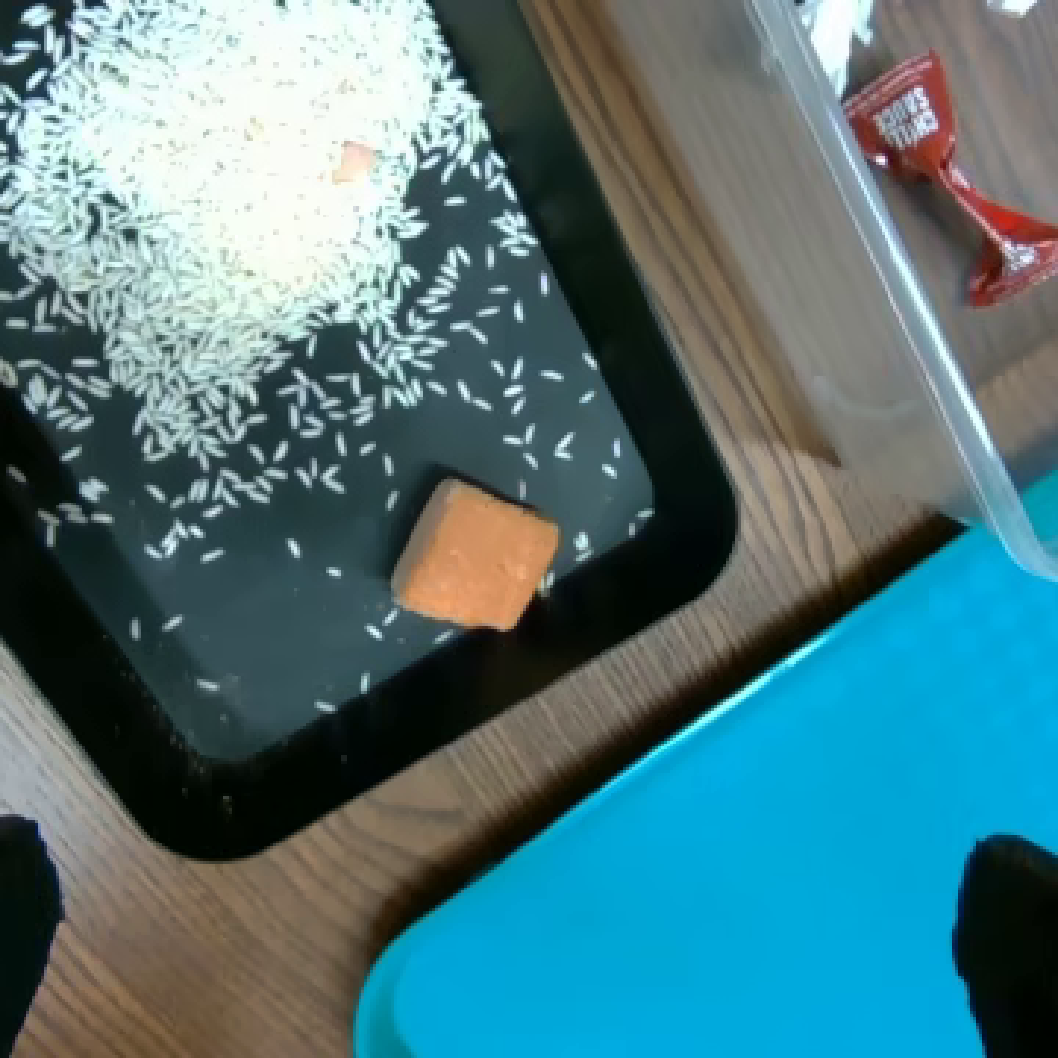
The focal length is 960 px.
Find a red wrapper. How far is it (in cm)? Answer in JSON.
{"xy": [900, 113], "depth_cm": 27.6}
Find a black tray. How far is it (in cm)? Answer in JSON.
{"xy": [227, 721], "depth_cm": 29.1}
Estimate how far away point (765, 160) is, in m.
0.235
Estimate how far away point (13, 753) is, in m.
0.282
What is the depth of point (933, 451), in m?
0.242
